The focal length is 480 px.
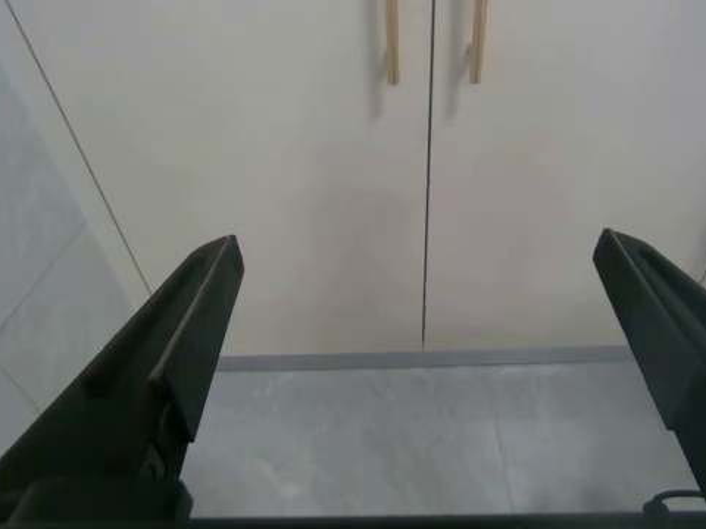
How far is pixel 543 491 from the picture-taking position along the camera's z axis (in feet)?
2.29

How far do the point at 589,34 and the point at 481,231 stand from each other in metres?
0.25

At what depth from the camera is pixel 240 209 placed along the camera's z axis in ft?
1.95

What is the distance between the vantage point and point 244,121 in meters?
0.52

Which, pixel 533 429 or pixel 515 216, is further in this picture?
pixel 533 429

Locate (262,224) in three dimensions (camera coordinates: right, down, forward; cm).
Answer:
(-11.3, -5.1, 60.8)

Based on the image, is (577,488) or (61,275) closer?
(61,275)

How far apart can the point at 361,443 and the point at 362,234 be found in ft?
1.22

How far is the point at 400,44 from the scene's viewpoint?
1.501 ft

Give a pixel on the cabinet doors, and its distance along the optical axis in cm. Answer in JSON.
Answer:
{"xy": [430, 175], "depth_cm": 55.6}

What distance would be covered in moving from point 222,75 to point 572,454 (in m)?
0.73

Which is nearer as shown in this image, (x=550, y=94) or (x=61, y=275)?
(x=550, y=94)

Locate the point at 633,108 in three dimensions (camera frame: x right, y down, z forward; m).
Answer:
(0.301, -0.169, 0.493)

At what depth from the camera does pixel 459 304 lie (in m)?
0.70

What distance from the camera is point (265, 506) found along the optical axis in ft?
2.35

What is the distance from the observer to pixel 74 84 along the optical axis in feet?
1.63

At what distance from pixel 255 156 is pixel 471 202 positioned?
0.26m

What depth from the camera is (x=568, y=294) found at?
0.69 m
